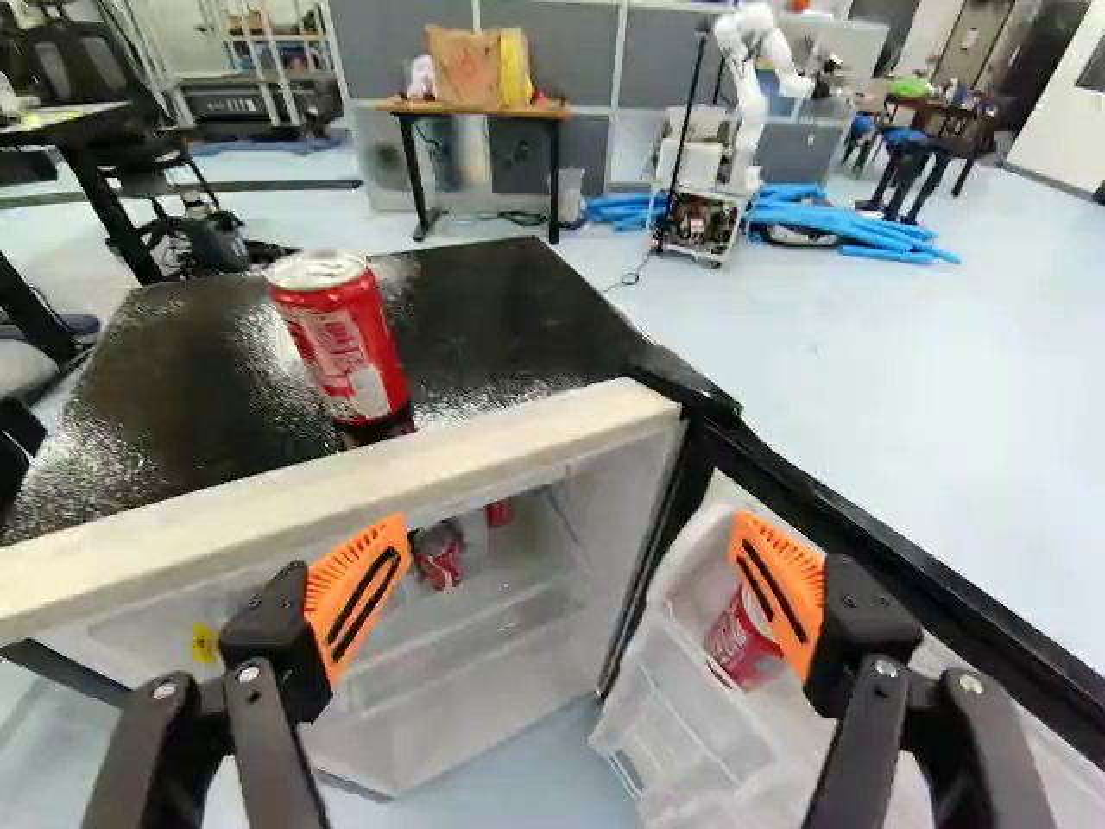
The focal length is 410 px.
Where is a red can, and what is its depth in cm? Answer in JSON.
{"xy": [346, 346], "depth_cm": 25.0}
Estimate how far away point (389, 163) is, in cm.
293.4
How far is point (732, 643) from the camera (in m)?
0.30
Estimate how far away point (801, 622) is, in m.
0.13
